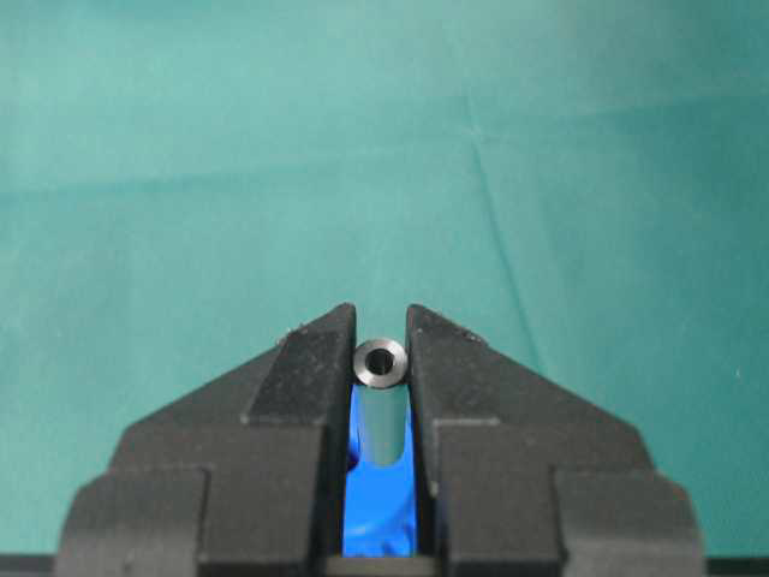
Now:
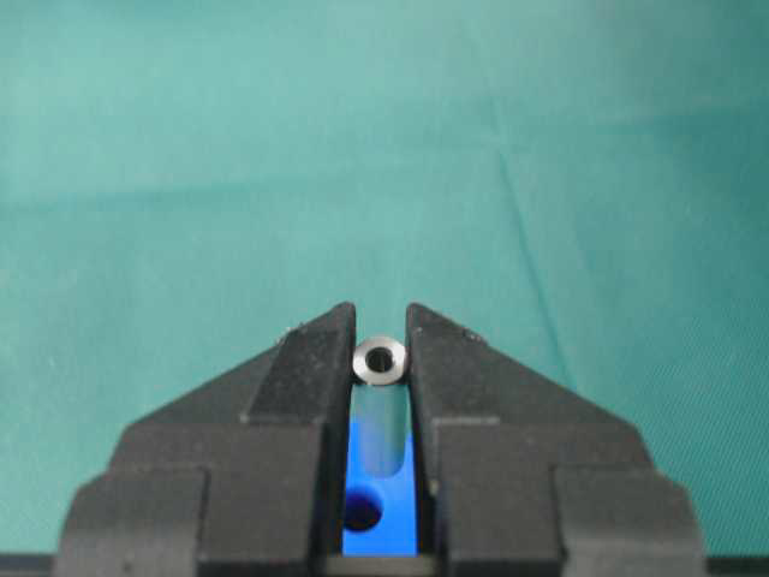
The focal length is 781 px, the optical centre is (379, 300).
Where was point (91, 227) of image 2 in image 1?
[92, 215]
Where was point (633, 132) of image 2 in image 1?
[599, 125]
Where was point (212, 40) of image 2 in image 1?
[204, 39]
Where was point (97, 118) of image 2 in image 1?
[97, 113]
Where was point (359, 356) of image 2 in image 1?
moved
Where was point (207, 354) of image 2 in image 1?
[200, 330]
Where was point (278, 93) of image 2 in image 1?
[266, 89]
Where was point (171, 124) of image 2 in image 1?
[166, 118]
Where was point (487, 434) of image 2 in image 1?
on the gripper
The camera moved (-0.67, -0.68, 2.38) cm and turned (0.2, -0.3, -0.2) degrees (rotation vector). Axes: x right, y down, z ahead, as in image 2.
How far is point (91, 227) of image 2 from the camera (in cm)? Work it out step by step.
In image 1: (92, 215)
Lens distortion: small
Corrected for the turn = (92, 215) rotated by (-0.2, 0.3, 0.2) degrees = (97, 217)
Shift in y = 217 − 227 = -10 px
Pixels from centre = 217 − 300 = -83 px
Depth = (focal length × move down − pixels from centre × move ahead) ÷ shift = (781 × (-0.68) − (-83) × 2.38) ÷ (-10) = (-531.08 − (-197.54)) ÷ (-10) = -333.54 ÷ (-10) = 33.4 cm
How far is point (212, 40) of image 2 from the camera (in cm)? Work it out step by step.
In image 1: (204, 39)
Lens distortion: small
Corrected for the turn = (204, 39) rotated by (-0.2, 0.3, 0.2) degrees = (209, 42)
Shift in x = 209 − 212 = -3 px, too small to triangulate
Depth ≈ 38.4 cm
